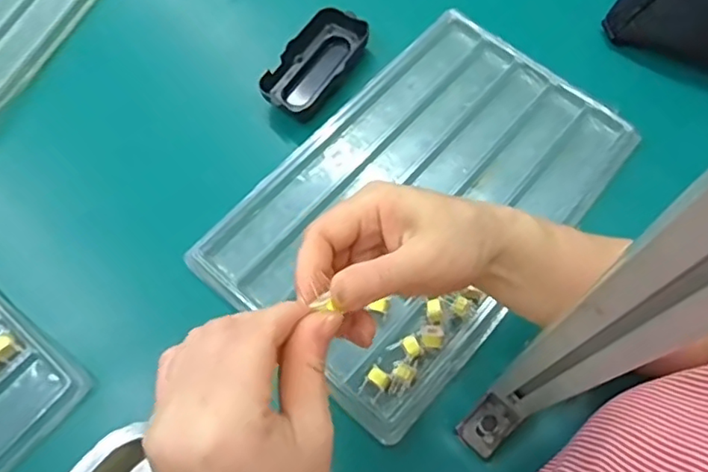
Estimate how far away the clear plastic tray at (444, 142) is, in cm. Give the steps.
Endpoints: (608, 107), (335, 402)
Actual size ≈ 32.9 cm
Apparent size = √((608 - 335)² + (402 - 107)²) = 402 px
Focal length ≈ 580 px
Depth = focal length × actual size / apparent size = 580 × 32.9 / 402 = 47.5 cm
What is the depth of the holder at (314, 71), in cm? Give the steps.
Endpoints: (353, 15), (279, 108)
Actual size ≈ 10.6 cm
Apparent size = √((353 - 279)² + (108 - 15)²) = 119 px
Depth = focal length × actual size / apparent size = 580 × 10.6 / 119 = 51.7 cm
